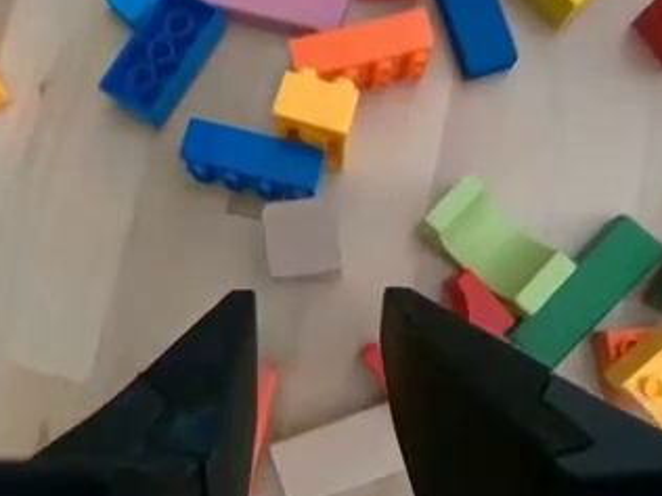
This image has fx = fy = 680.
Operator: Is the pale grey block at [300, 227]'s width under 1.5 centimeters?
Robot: No
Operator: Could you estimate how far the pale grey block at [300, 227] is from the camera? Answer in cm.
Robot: The camera is 32.5 centimeters from the pale grey block at [300, 227].
